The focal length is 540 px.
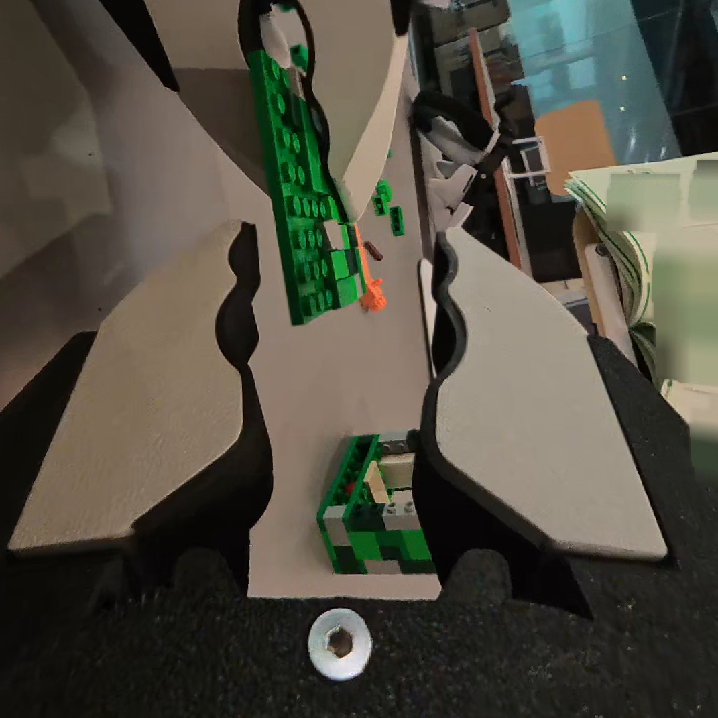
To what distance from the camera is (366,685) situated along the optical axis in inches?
2.06

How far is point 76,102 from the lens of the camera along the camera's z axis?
0.150 metres

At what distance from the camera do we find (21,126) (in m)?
0.132

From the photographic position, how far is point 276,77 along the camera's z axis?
0.392 feet

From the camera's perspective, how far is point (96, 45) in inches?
6.23

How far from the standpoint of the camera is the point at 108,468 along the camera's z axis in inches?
2.82

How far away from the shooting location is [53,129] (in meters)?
0.141

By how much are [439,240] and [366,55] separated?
52mm

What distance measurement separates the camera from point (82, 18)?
6.05 inches

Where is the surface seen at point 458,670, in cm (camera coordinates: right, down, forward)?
(0.9, 2.6, 5.3)

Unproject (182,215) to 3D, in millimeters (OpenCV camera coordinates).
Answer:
(-66, -55, 193)

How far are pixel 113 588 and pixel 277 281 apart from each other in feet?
0.663

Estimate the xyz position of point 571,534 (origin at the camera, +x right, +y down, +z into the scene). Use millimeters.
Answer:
(24, 19, 67)

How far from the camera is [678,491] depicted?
7.2 cm
